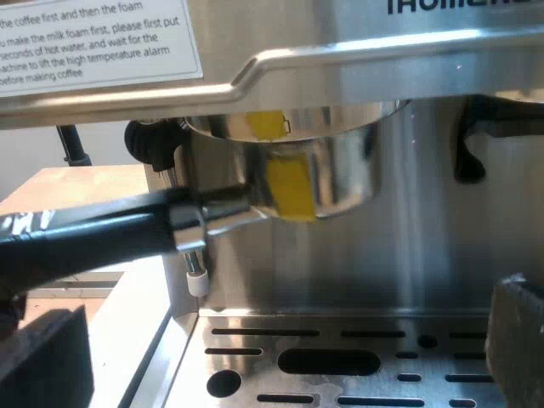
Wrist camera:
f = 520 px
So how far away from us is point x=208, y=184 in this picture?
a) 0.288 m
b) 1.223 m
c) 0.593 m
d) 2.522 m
a) 0.288 m
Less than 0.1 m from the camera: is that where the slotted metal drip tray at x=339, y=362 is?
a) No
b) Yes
a) No
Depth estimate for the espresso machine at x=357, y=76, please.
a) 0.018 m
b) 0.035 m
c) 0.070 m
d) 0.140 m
d) 0.140 m
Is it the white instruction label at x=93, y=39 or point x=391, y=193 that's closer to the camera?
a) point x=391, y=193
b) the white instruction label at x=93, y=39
b) the white instruction label at x=93, y=39
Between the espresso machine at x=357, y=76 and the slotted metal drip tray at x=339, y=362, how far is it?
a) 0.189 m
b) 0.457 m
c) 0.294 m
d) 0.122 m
a) 0.189 m
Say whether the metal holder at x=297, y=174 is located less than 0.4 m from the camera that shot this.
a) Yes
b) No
a) Yes
